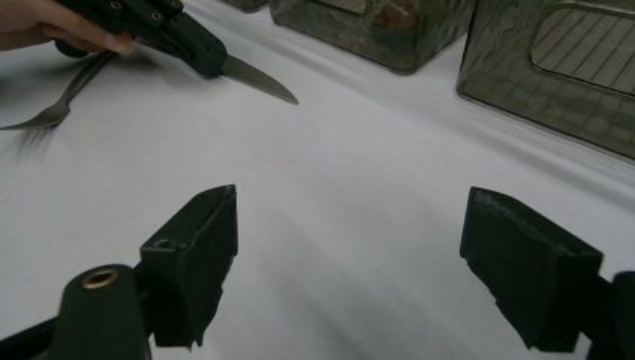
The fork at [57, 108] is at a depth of 234 millimetres.
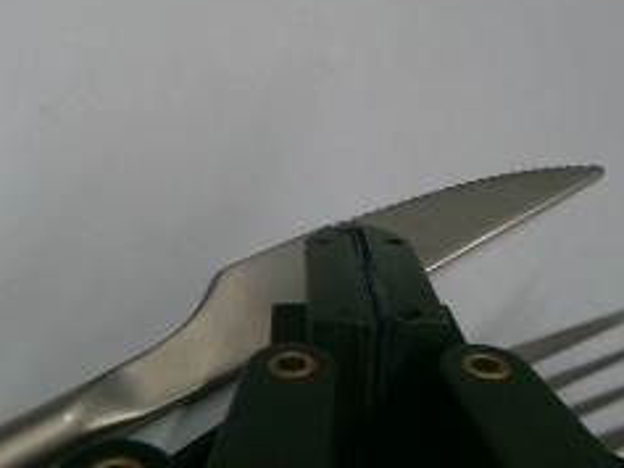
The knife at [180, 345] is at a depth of 107 millimetres.
